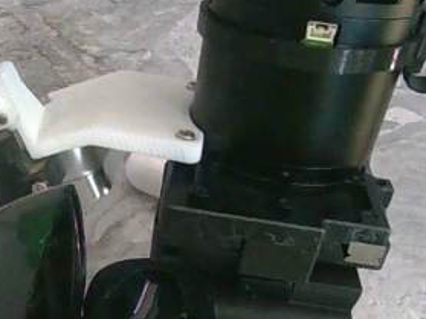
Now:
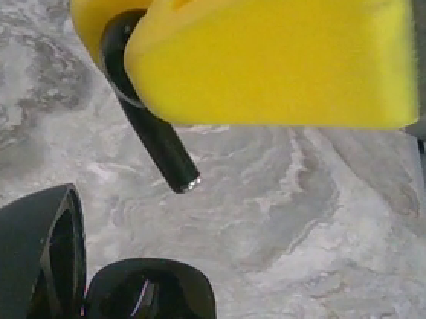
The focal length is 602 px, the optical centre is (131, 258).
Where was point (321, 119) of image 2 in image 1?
moved
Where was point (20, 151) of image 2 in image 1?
hidden
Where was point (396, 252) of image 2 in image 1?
out of view
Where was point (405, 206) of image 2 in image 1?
out of view
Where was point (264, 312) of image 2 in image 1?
out of view
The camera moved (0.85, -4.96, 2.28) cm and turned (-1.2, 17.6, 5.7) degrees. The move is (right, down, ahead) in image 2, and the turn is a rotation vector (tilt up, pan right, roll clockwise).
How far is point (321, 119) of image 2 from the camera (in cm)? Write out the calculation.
In image 1: it moved, so can't triangulate
Estimated depth ≈ 8.6 cm
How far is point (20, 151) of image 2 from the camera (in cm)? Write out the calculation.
In image 1: hidden, so can't triangulate
Estimated depth ≈ 38.0 cm
